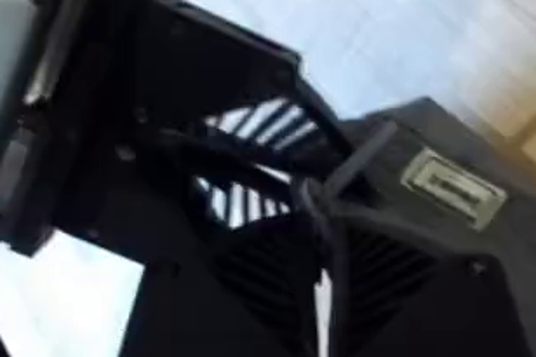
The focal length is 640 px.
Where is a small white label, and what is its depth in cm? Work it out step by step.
Pixel: (435, 176)
Edges: (411, 160), (494, 213)
Apparent size = √((494 - 411)² + (213 - 160)²) = 98 px
Physical size ≈ 3.8 cm
Depth = focal length × physical size / apparent size = 640 × 3.8 / 98 = 24.8 cm
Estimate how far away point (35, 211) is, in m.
0.20
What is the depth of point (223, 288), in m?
0.14
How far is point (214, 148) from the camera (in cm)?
21.3
